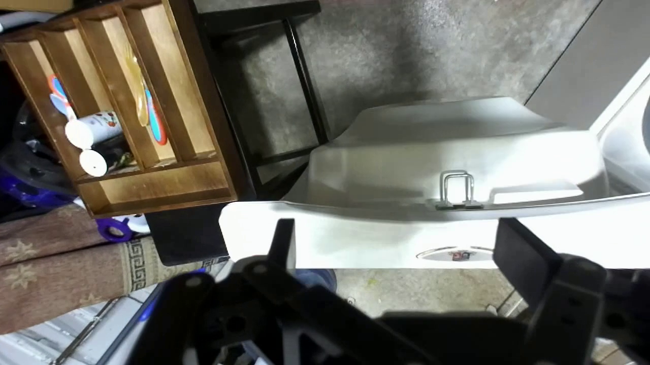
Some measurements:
camera to the point at (105, 245) distance pls
Answer: 120.5 cm
quick check: the point at (547, 52) or the point at (184, 173) closer to cam?
Answer: The point at (184, 173)
Which is the far one, the door at (355, 235) or the point at (261, 279)?
Answer: The door at (355, 235)
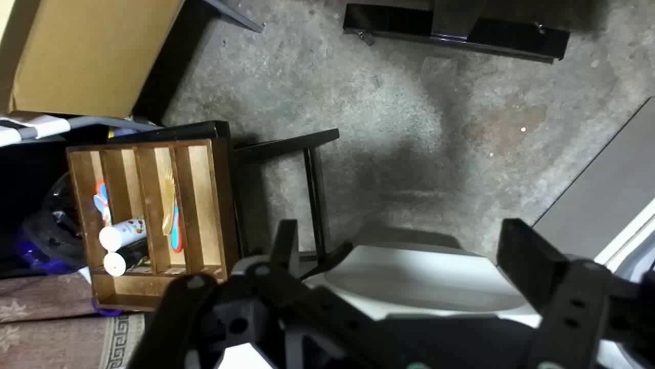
camera to the wooden compartment tray at (207, 204) distance pls
Answer: 65.9 cm
quick check: the point at (478, 189) or the point at (365, 295) closer to cam?
Answer: The point at (365, 295)
Which is the far one, the point at (233, 254) or the point at (595, 59)?
Answer: The point at (595, 59)
